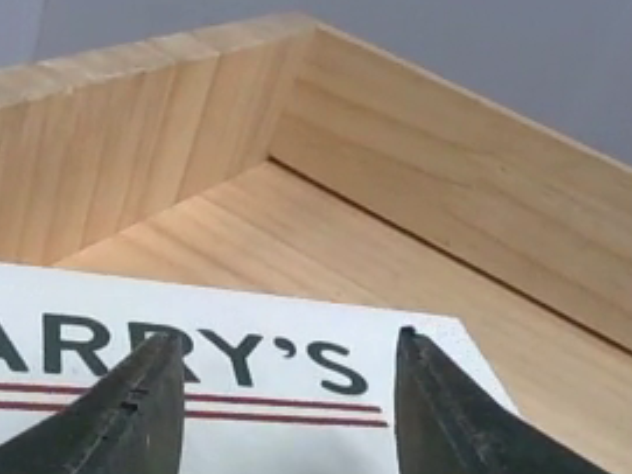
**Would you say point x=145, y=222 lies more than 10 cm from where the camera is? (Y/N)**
Y

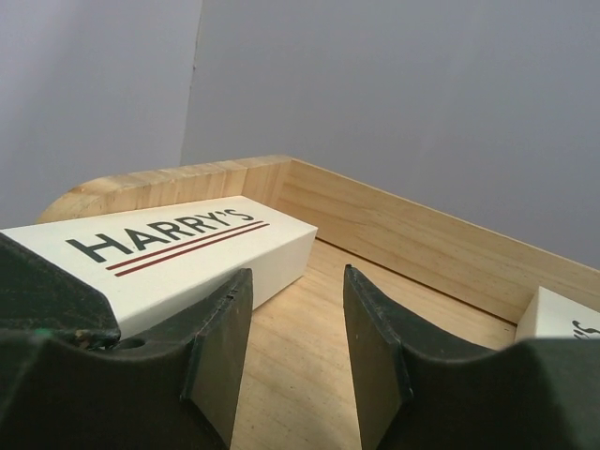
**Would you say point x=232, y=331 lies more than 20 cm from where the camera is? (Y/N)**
N

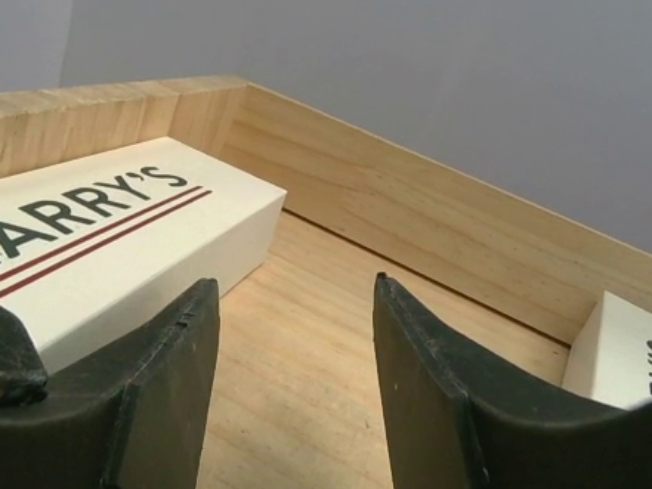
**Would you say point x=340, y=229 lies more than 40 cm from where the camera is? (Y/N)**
N

